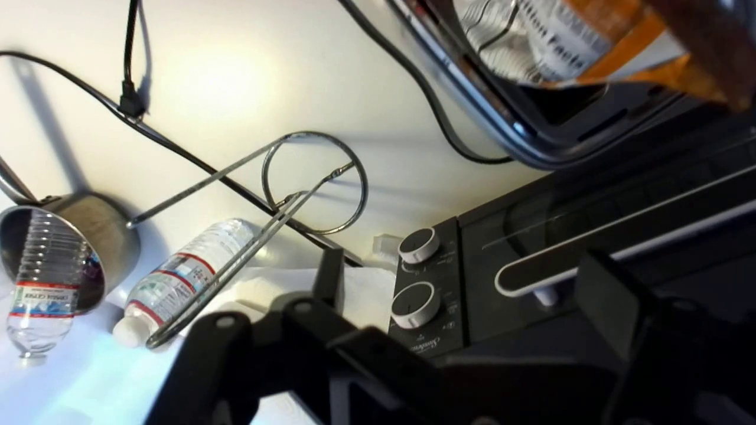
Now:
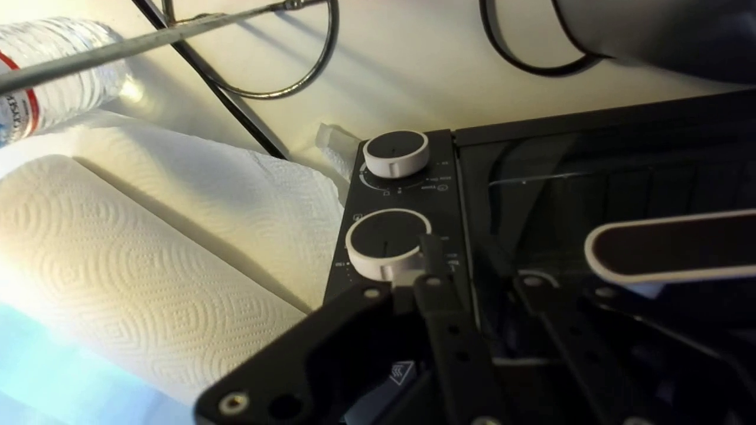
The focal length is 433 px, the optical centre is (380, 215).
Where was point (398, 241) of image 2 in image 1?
[416, 303]
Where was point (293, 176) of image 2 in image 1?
[367, 276]
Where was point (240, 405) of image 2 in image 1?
on the gripper
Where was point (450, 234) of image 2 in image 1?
[453, 289]
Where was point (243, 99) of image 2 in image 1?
[324, 236]
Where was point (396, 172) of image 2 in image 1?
[419, 258]
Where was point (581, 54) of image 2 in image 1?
hidden
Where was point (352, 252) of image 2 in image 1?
[393, 316]
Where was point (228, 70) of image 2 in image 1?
[311, 222]
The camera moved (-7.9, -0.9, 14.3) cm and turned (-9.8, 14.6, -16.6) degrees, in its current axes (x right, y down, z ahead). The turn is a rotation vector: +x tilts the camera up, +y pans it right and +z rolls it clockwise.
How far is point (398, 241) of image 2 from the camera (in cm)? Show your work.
In image 1: (416, 303)
Lens distortion: small
Without the rotation = (416, 303) rotated by (9.8, -14.6, 16.6) degrees = (290, 220)
Shift in x = 290 − 398 = -108 px
Pixels from centre = 290 − 380 = -90 px
Depth = (focal length × move right − pixels from centre × move ahead) / shift = (433 × (-7.9) − (-90) × 14.3) / (-108) = (-3420.7 − (-1287)) / (-108) = -2133.7 / (-108) = 19.8 cm
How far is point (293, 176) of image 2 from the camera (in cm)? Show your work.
In image 1: (367, 276)
Lens distortion: small
Without the rotation = (367, 276) rotated by (9.8, -14.6, 16.6) degrees = (248, 180)
Shift in x = 248 − 293 = -45 px
Pixels from centre = 248 − 380 = -132 px
Depth = (focal length × move right − pixels from centre × move ahead) / shift = (433 × (-7.9) − (-132) × 14.3) / (-45) = (-3420.7 − (-1887.6)) / (-45) = -1533.1 / (-45) = 34.1 cm
